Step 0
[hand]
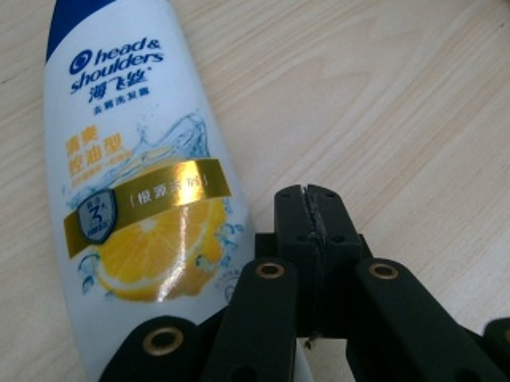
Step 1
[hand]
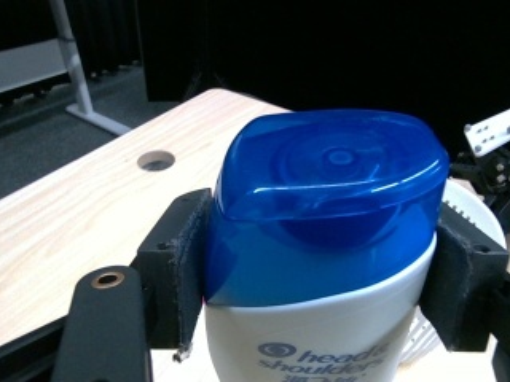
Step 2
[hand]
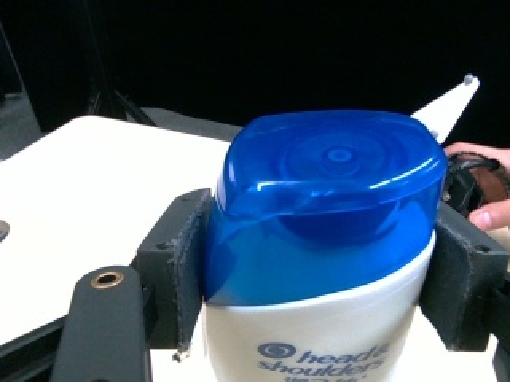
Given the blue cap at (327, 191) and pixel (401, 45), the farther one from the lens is pixel (401, 45).
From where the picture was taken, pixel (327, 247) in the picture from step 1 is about 66 mm away.
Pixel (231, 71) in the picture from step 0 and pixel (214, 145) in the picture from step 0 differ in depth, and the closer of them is pixel (214, 145) in the picture from step 0.
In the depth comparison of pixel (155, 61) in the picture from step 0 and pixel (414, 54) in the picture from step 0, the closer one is pixel (155, 61) in the picture from step 0.
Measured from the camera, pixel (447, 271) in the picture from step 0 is 124 mm away.
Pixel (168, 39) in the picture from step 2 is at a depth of 1138 mm.
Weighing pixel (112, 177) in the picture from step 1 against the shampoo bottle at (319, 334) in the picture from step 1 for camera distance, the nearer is the shampoo bottle at (319, 334) in the picture from step 1.
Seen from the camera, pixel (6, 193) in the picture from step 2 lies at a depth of 394 mm.
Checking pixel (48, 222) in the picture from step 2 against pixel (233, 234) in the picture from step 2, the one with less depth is pixel (233, 234) in the picture from step 2.
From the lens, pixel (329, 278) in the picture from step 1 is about 69 mm away.
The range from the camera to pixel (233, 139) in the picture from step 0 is 148 mm.
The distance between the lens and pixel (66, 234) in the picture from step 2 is 348 mm.
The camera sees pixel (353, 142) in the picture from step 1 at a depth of 75 mm.
